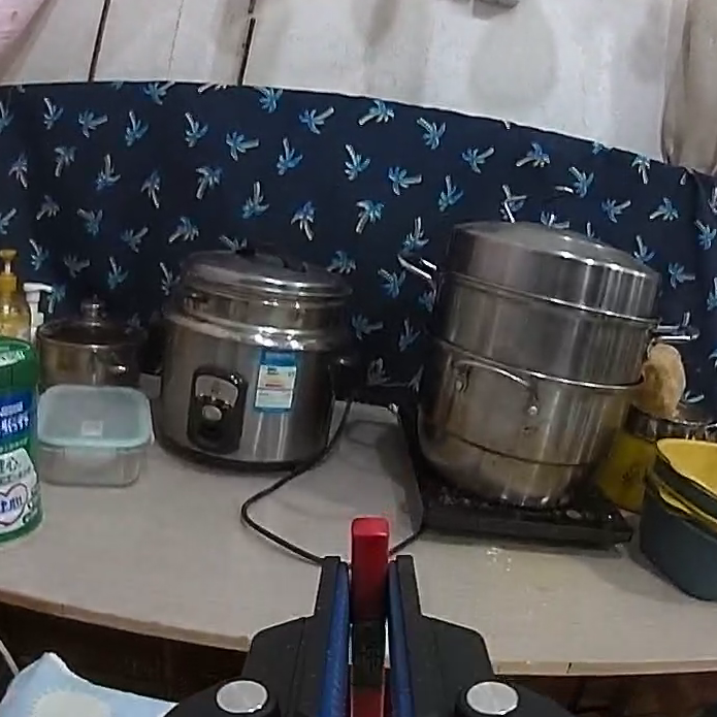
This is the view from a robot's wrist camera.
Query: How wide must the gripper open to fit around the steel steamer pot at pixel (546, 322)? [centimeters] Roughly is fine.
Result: 27 cm
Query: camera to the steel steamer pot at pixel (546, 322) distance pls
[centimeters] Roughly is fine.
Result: 67 cm
